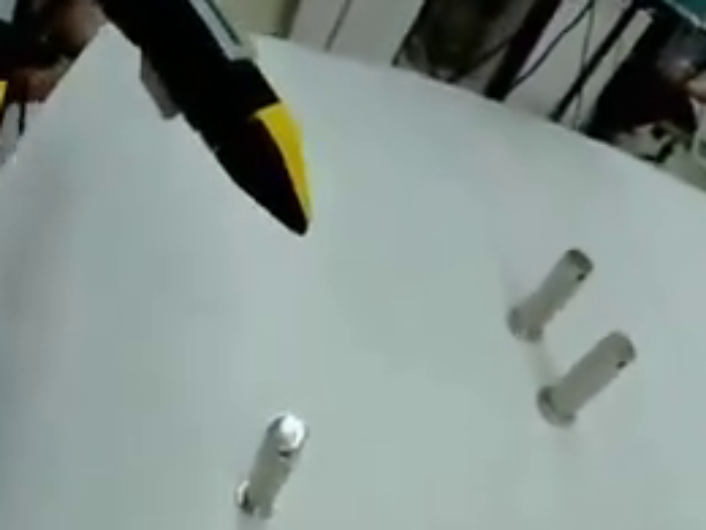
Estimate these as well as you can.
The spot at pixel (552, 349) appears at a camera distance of 35.0 centimeters.
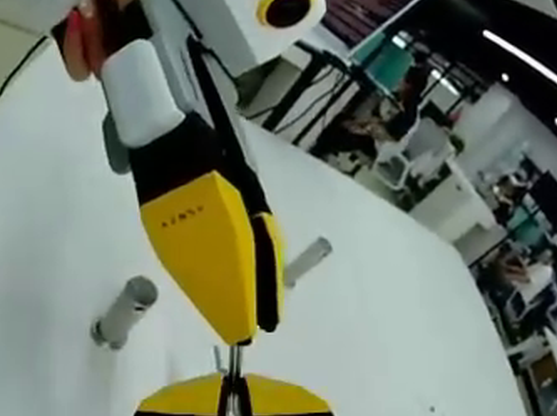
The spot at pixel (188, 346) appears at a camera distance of 24.4 centimeters.
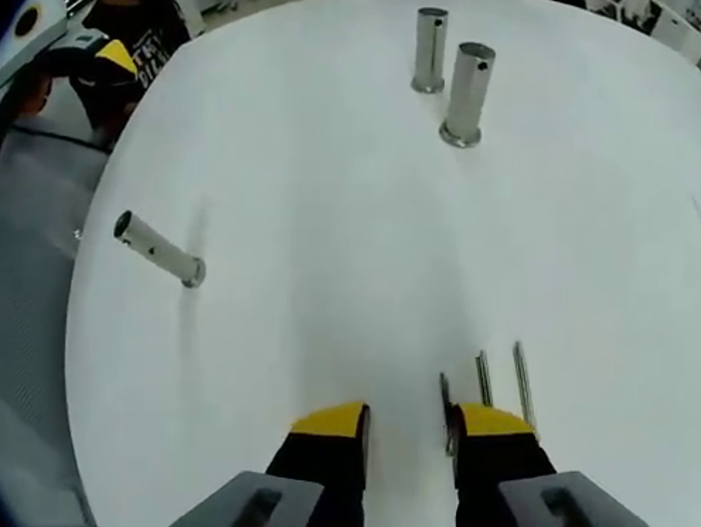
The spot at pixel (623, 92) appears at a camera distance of 17.4 centimeters.
